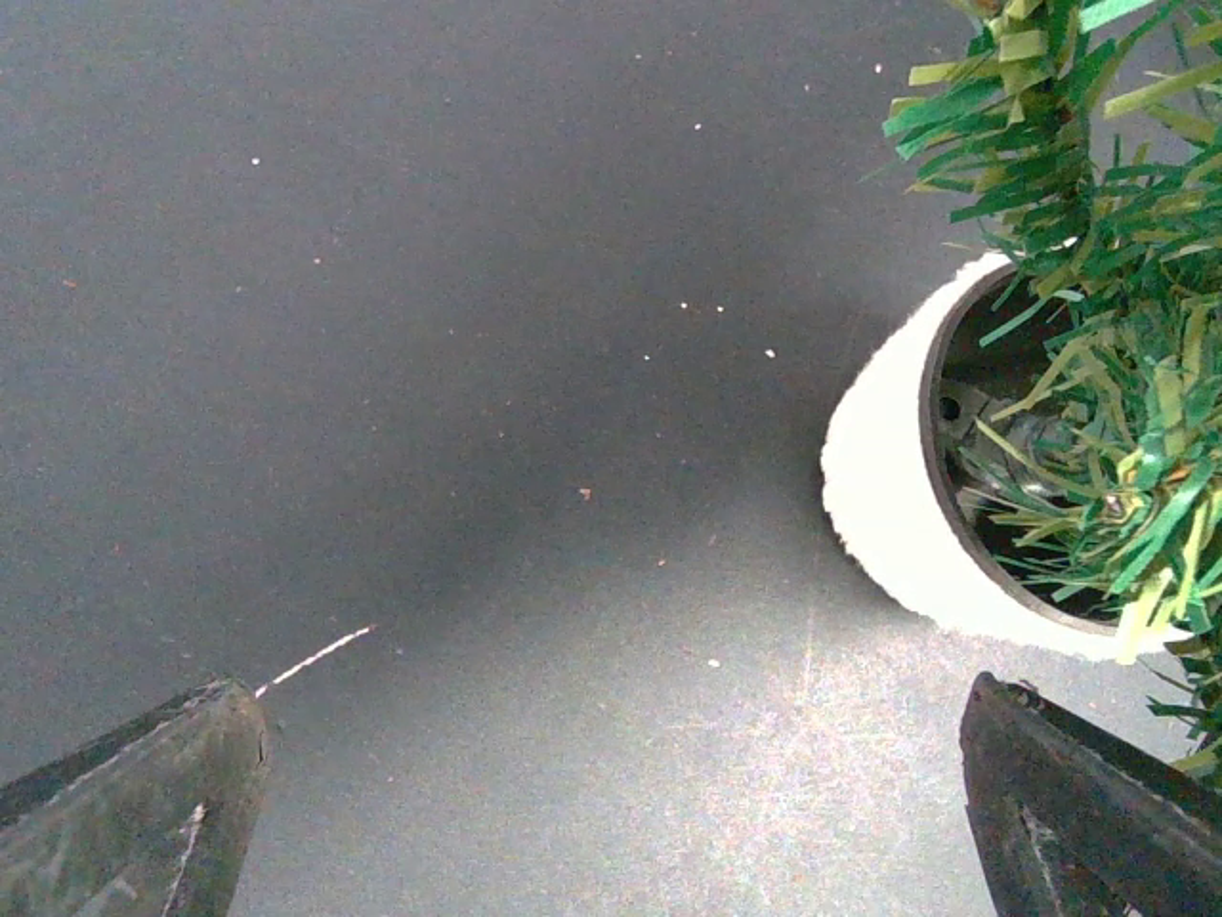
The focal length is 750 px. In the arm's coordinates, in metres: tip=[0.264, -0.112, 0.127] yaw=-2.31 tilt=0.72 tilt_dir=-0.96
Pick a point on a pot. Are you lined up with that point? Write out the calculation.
Pot: pixel (898, 478)
Going straight down, the gripper lands at: (541, 686)
Gap right in the picture ≈ 0.082 m
Gap up in the picture ≈ 0.051 m
Picture right, in the arm's axes = (cos(yaw), sin(yaw)) = (cos(-2.31), sin(-2.31)) = (-0.674, -0.739)
Picture up, in the arm's axes = (-sin(yaw), cos(yaw)) = (0.739, -0.674)
Move = gap right × picture right + gap up × picture up = 0.082 × (-0.674, -0.739) + 0.051 × (0.739, -0.674) = (-0.018, -0.095) m
Goal = tip + move = (0.264, -0.112) + (-0.018, -0.095) = (0.246, -0.207) m
Distance to move = √((-0.018)² + (-0.095)²) = 0.097 m
Lined up (within 0.02 m)? 0.097 ≥ 0.02, so no
